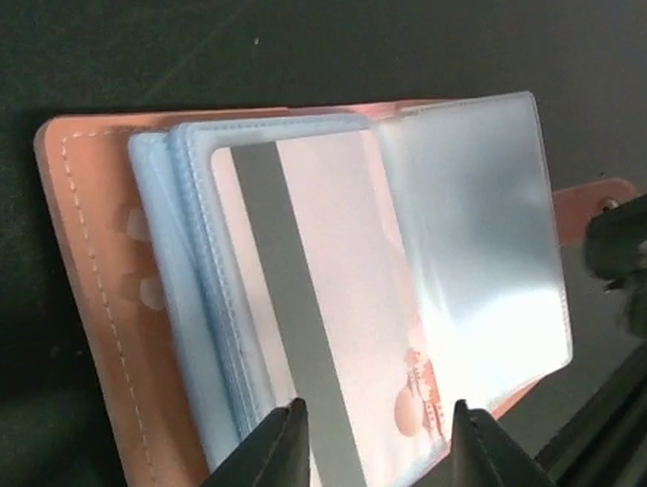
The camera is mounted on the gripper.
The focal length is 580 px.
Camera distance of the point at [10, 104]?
10.4 centimetres.
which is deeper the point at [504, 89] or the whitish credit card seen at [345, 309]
The point at [504, 89].
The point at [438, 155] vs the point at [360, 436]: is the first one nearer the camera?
No.
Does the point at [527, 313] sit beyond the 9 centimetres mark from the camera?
Yes.
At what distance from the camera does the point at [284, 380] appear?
12.0 centimetres.
